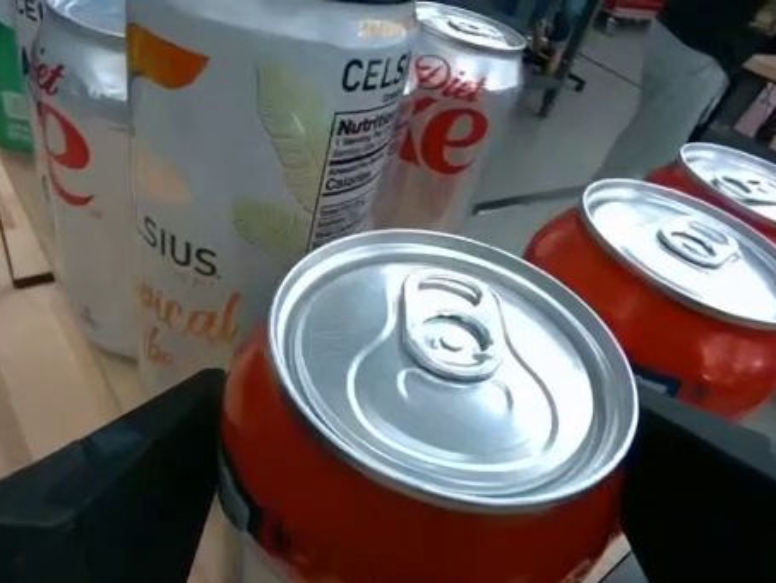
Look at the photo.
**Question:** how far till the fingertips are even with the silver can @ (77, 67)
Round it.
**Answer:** 6 centimetres.

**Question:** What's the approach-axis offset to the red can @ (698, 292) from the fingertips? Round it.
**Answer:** 1 centimetre.

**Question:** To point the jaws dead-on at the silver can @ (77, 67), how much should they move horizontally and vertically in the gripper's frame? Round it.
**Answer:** It's 8 centimetres left and 6 centimetres up in the gripper's frame.

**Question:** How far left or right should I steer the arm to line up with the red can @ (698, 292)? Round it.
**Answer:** 6 centimetres right.

